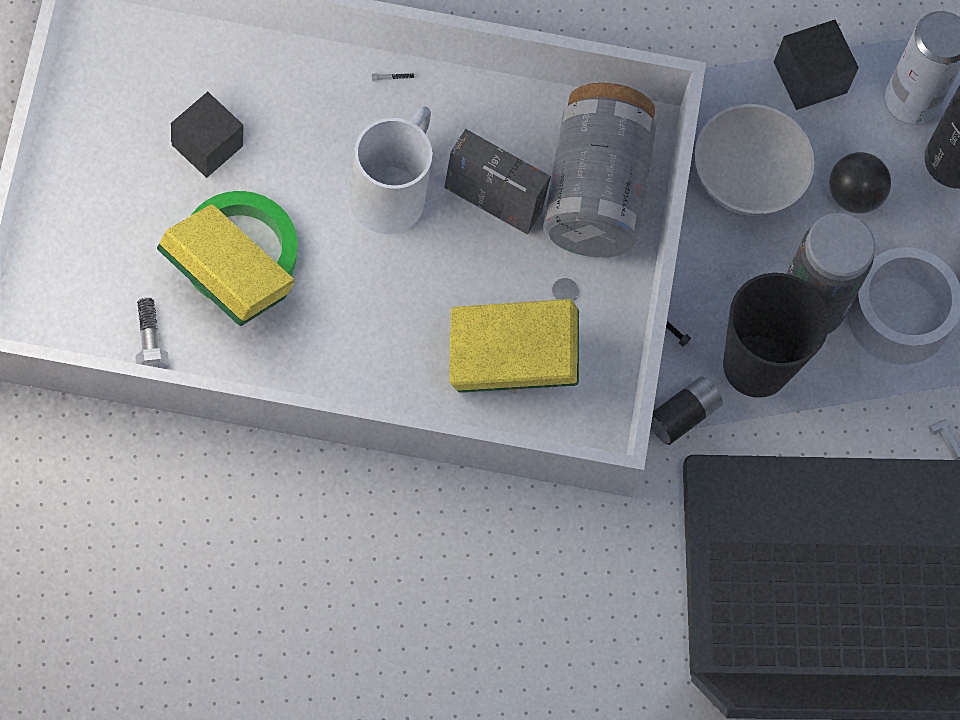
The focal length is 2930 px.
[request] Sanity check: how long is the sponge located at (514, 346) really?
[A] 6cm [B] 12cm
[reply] B
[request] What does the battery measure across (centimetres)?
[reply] 3cm
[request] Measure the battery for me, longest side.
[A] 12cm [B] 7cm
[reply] B
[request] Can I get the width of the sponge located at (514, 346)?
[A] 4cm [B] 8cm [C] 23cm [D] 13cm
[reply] B
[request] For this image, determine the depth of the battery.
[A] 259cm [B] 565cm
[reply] A
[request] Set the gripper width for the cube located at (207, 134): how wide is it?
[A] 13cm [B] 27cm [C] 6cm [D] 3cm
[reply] C
